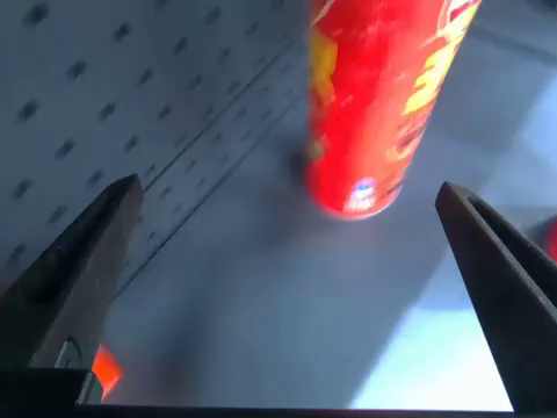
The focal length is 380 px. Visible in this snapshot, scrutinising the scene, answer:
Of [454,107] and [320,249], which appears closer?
[320,249]

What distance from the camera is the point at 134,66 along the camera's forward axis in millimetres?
179

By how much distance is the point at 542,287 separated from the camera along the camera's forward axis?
0.09 meters

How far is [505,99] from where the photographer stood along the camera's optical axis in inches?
12.00

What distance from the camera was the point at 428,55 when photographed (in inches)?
6.25

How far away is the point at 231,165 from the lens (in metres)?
0.29

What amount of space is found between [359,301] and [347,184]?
0.239ft

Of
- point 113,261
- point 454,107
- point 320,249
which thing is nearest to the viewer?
point 113,261

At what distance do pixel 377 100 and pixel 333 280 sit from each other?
0.382 feet

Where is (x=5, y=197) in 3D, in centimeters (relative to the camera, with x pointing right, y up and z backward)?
(-11.8, 0.5, -15.8)

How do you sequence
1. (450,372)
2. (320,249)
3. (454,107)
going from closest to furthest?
(450,372)
(320,249)
(454,107)

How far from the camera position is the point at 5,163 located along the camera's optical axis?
0.15m

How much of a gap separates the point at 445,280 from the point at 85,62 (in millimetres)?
229

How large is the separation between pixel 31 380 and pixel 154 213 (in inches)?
7.58

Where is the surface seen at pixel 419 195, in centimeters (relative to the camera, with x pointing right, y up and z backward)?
(9.6, 0.9, -26.6)

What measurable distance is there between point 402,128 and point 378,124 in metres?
0.01

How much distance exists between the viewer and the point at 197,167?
259 millimetres

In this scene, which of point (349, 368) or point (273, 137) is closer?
point (349, 368)

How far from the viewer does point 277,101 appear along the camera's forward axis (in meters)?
0.30

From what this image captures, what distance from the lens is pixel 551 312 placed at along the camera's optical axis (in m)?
0.08

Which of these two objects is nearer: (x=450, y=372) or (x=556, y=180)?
(x=450, y=372)

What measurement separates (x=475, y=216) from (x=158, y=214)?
0.20 meters

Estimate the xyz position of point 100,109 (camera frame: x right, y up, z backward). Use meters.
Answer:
(-0.084, 0.047, -0.175)
